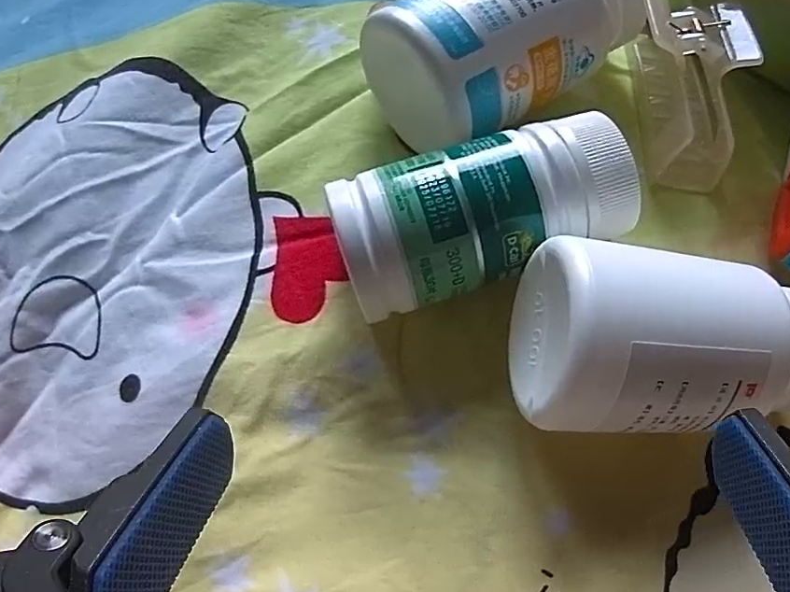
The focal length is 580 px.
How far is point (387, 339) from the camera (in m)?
0.159
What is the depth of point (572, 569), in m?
0.129
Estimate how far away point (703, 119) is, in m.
0.174
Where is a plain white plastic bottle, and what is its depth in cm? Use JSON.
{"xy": [655, 359], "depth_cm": 11.3}
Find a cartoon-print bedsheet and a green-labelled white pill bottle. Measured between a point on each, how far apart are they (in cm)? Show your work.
Cartoon-print bedsheet: at (39, 187), depth ≈ 15.8 cm
Green-labelled white pill bottle: at (478, 205), depth ≈ 13.9 cm
Gap across the image ≈ 15.2 cm
Depth gap = 15.8 - 13.9 = 1.9 cm
Straight-line distance = sqrt(gap across the image^2 + depth gap^2) = sqrt(15.2^2 + 1.9^2) = 15.3 cm
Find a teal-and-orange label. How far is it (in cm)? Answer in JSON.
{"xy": [487, 47], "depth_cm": 15.6}
